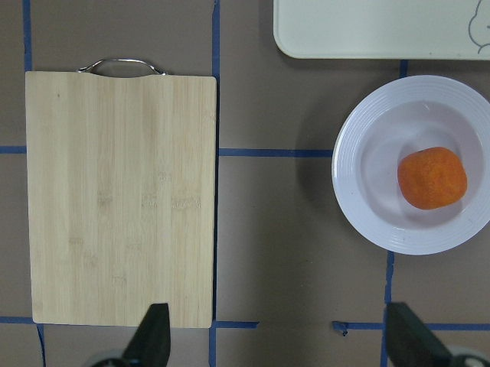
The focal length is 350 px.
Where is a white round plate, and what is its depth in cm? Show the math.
Location: (414, 114)
Edges: (411, 76), (411, 254)
Span in pixels = 254 - 76 = 178 px
Actual span: about 21.9 cm
Distance = focal length * actual span / span in pixels = 350 * 21.9 / 178 = 43.1 cm
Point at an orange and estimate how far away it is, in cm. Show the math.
Location: (432, 181)
Edges: (422, 150), (441, 206)
Span in pixels = sqrt((441 - 422)^2 + (206 - 150)^2) = 59 px
Actual span: about 6.9 cm
Distance = focal length * actual span / span in pixels = 350 * 6.9 / 59 = 40.9 cm
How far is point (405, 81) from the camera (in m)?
0.422
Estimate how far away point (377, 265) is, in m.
0.480
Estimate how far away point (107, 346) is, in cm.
48.4
